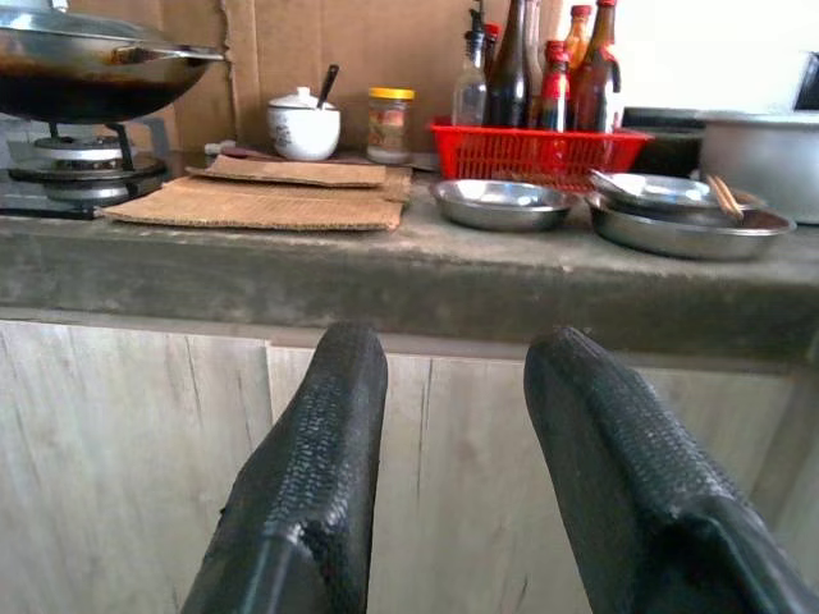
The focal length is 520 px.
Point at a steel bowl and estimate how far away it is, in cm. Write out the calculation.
Location: (467, 207)
Opposite edges: (437, 200), (567, 212)
Span in pixels = sqrt((567 - 437)^2 + (212 - 200)^2) = 131 px
Real span ≈ 13.0 cm
Depth = focal length * real span / span in pixels = 520 * 13.0 / 131 = 51.6 cm
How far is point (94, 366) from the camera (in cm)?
50.3
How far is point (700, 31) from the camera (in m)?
0.840
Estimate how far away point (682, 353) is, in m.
0.448
